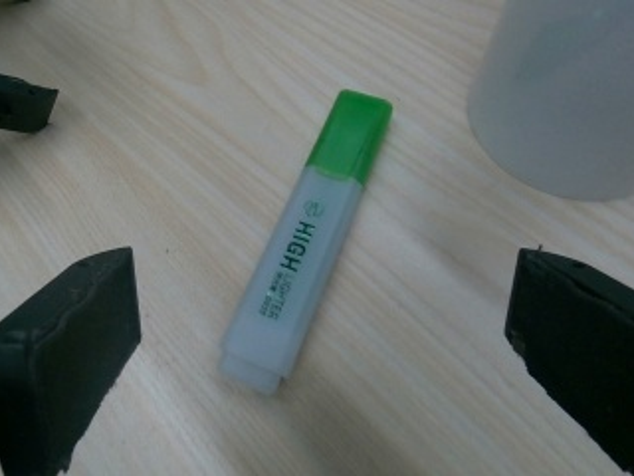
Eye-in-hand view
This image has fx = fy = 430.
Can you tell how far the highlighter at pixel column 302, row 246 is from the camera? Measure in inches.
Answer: Around 6.0in
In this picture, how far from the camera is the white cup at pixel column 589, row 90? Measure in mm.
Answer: Around 129mm
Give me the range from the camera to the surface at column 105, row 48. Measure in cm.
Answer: Around 21.1cm
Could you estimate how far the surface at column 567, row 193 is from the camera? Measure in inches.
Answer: Around 6.6in
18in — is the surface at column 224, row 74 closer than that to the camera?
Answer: Yes
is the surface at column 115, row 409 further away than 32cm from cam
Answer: No
